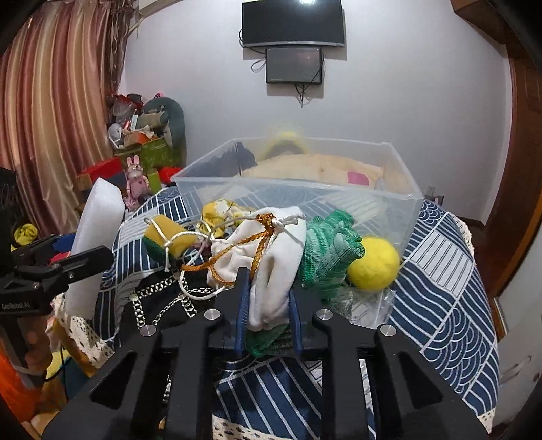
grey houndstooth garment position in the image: not in the image
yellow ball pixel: (373,264)
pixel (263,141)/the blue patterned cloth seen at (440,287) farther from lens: pixel (263,141)
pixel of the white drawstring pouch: (271,257)
